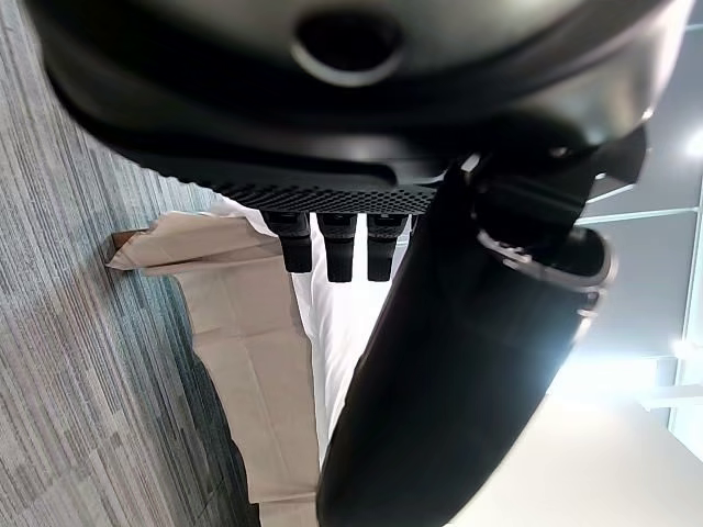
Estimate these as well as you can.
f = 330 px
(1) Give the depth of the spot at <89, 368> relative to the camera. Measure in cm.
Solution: ~79.4cm
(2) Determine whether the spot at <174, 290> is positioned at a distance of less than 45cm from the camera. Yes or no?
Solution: no
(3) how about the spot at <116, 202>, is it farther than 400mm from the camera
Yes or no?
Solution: yes
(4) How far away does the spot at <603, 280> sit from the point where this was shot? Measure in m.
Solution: ~0.065m
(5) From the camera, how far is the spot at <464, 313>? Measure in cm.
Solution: ~6.7cm
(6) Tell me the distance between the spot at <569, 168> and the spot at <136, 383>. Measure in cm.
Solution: ~113.8cm
